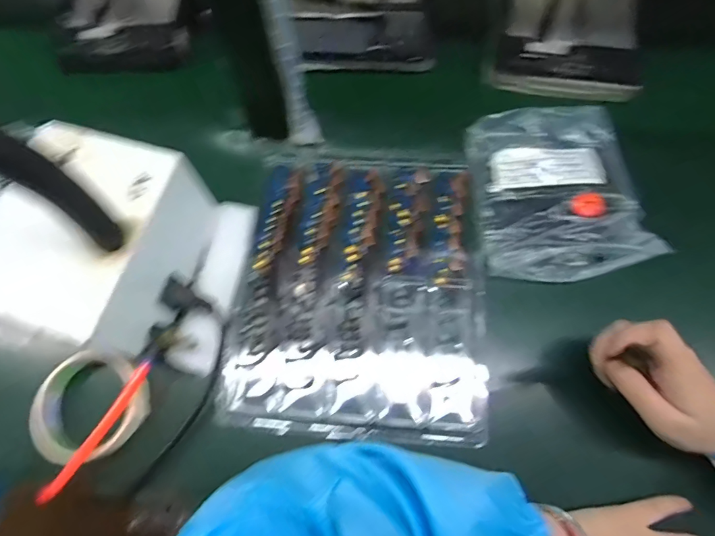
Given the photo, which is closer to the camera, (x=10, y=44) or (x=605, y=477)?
(x=605, y=477)

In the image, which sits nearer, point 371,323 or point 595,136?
point 371,323

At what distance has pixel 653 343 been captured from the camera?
0.284 m

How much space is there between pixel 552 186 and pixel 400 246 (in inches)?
6.01

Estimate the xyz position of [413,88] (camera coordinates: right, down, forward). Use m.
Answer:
(0.069, -0.224, 0.526)

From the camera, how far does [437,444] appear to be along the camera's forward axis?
33.8cm

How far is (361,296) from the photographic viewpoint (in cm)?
37.9

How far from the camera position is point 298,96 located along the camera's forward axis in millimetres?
380

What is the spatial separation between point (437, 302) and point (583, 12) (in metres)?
0.375

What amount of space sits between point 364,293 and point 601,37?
39.0 centimetres

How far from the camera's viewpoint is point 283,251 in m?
0.389

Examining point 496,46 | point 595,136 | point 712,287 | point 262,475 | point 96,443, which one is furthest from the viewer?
point 712,287

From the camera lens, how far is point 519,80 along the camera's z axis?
0.465 m

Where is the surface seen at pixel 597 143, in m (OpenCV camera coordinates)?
(0.230, -0.120, 0.414)

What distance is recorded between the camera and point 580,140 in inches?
16.14

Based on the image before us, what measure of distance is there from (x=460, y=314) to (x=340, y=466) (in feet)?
0.560

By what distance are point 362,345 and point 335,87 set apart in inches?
14.61

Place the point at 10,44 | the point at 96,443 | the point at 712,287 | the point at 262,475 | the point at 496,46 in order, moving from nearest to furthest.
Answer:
1. the point at 262,475
2. the point at 96,443
3. the point at 496,46
4. the point at 10,44
5. the point at 712,287

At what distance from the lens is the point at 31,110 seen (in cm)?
53.3

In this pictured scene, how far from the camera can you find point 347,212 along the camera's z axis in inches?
15.95

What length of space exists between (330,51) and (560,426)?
43.8cm

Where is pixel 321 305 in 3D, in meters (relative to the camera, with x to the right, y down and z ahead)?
(-0.033, 0.034, 0.374)

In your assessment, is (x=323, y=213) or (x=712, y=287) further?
(x=712, y=287)
